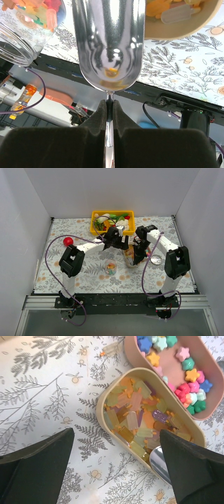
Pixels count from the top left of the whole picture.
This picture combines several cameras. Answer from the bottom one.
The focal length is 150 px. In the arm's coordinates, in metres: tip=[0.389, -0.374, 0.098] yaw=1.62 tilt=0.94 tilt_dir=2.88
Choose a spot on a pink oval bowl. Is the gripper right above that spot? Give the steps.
Pink oval bowl: at (130, 345)
Where the gripper would land: (105, 429)
Gap right in the picture: about 0.037 m
Gap up in the picture: about 0.111 m
Picture right, in the arm's axes = (cos(yaw), sin(yaw)) = (cos(1.62), sin(1.62)) = (-0.049, 0.999)
Picture up, in the arm's axes = (-sin(yaw), cos(yaw)) = (-0.999, -0.049)
Move = gap right * picture right + gap up * picture up = 0.037 * (-0.049, 0.999) + 0.111 * (-0.999, -0.049) = (-0.113, 0.032) m
Goal = tip + move = (0.389, -0.374) + (-0.113, 0.032) = (0.276, -0.342) m
Length of the move = sqrt((-0.113)^2 + 0.032^2) = 0.117 m
Lined up (within 0.02 m)? 0.117 >= 0.02, so no
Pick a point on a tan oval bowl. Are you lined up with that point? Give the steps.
Tan oval bowl: at (101, 404)
Where the gripper would land: (105, 429)
Gap right in the picture: about -0.006 m
Gap up in the picture: about 0.030 m
Picture right, in the arm's axes = (cos(yaw), sin(yaw)) = (cos(1.62), sin(1.62)) = (-0.049, 0.999)
Picture up, in the arm's axes = (-sin(yaw), cos(yaw)) = (-0.999, -0.049)
Move = gap right * picture right + gap up * picture up = -0.006 * (-0.049, 0.999) + 0.030 * (-0.999, -0.049) = (-0.030, -0.007) m
Goal = tip + move = (0.389, -0.374) + (-0.030, -0.007) = (0.359, -0.381) m
Length of the move = sqrt((-0.030)^2 + (-0.007)^2) = 0.031 m
Lined up (within 0.02 m)? 0.031 >= 0.02, so no
